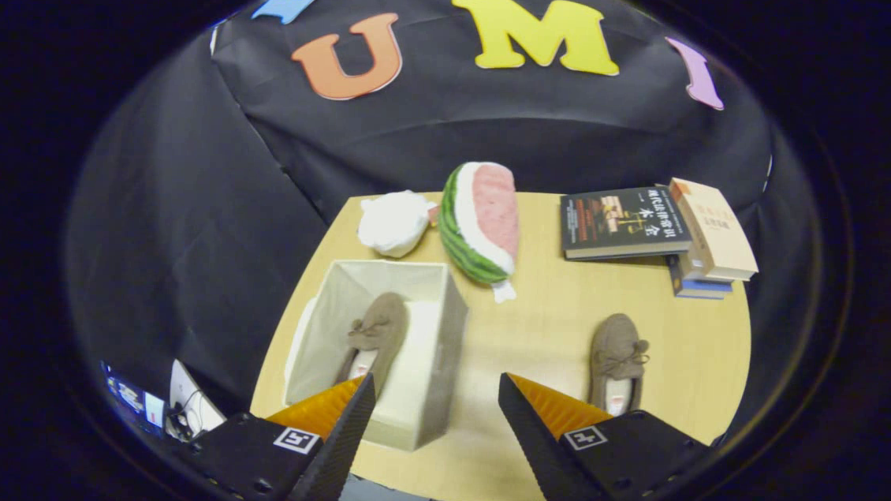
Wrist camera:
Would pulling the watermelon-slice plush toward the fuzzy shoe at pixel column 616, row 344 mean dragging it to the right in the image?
yes

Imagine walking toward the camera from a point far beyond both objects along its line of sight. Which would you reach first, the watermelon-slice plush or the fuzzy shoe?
the watermelon-slice plush

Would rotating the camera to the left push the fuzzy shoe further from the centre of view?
yes

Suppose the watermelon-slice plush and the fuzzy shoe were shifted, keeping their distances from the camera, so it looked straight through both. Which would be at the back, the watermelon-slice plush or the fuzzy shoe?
the watermelon-slice plush

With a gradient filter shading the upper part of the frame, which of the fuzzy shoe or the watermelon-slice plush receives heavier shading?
the watermelon-slice plush

